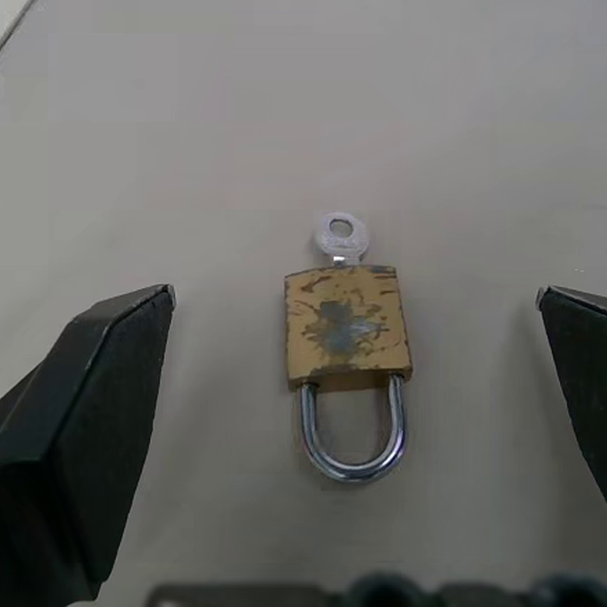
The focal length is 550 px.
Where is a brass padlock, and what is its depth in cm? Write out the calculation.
Pixel: (345, 320)
Opposite edges: (287, 357), (406, 338)
Size in the image = sqrt((406 - 287)**2 + (357 - 338)**2) = 121 px
Actual size ~ 2.2 cm
Distance = focal length * actual size / size in the image = 550 * 2.2 / 121 = 10.0 cm
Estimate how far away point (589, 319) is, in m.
0.084
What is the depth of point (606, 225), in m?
0.120
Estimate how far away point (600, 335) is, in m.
0.080
